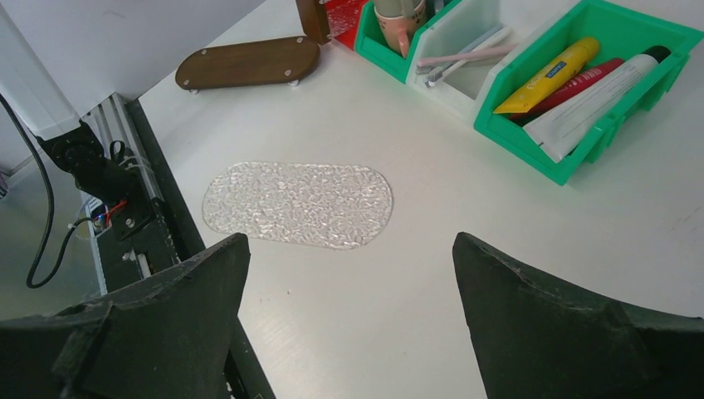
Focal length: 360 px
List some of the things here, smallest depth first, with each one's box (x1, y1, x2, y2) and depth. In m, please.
- white tube: [524, 47, 669, 163]; 0.357 m
- green plastic bin: [475, 0, 704, 185]; 0.384 m
- yellow tube: [494, 37, 600, 114]; 0.392 m
- red tube: [510, 58, 624, 121]; 0.399 m
- white plastic bin: [406, 0, 578, 126]; 0.430 m
- pink toothbrush: [418, 44, 517, 66]; 0.459 m
- clear textured mat: [203, 162, 393, 250]; 0.470 m
- pink mug: [374, 0, 427, 58]; 0.478 m
- green plastic bin: [354, 0, 462, 84]; 0.525 m
- brown wooden board: [175, 37, 320, 90]; 0.599 m

